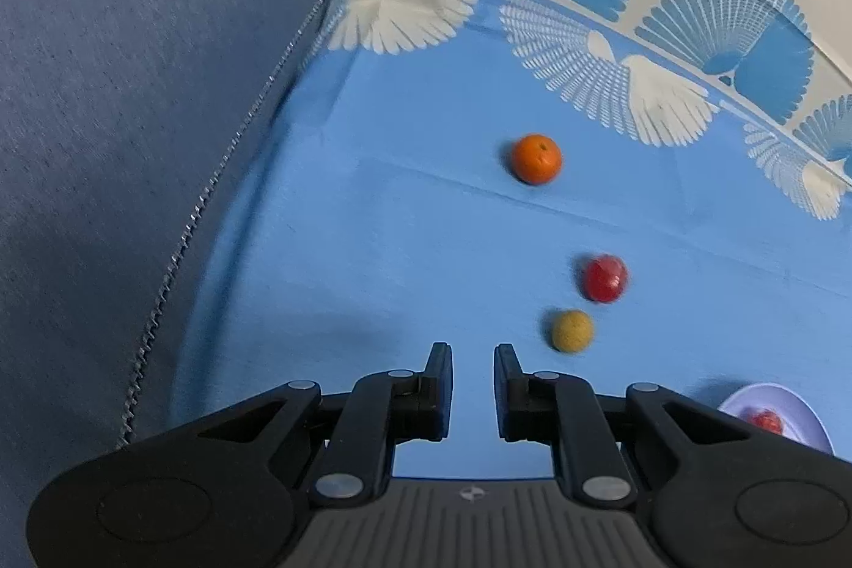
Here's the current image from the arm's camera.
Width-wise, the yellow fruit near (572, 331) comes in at 1 inch.
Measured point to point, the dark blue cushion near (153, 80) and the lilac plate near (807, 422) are 19 inches apart.
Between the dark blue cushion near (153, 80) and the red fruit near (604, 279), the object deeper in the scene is the red fruit.
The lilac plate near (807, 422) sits 11 inches from the camera.
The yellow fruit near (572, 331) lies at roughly 11 inches from the camera.
